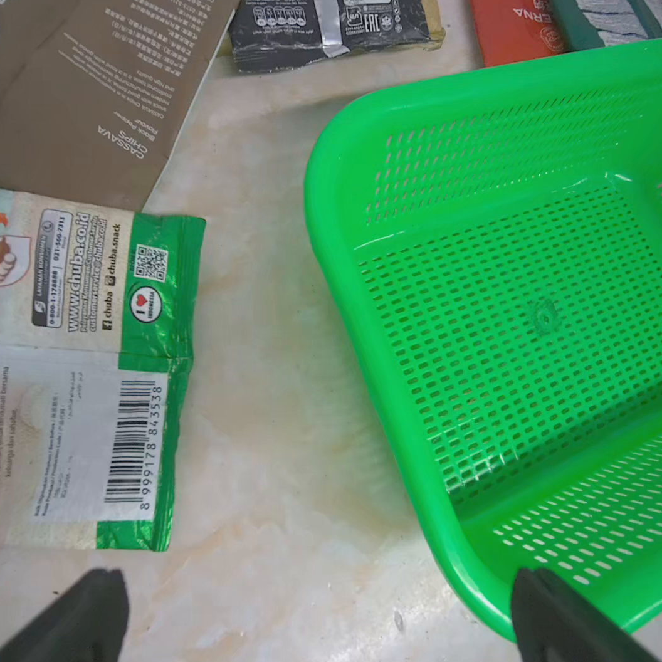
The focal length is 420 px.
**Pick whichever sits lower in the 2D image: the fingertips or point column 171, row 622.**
point column 171, row 622

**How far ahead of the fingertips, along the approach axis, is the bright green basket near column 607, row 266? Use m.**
0.263

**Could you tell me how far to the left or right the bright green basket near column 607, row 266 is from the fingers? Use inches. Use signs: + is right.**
+9.6

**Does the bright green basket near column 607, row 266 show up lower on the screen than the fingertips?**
no

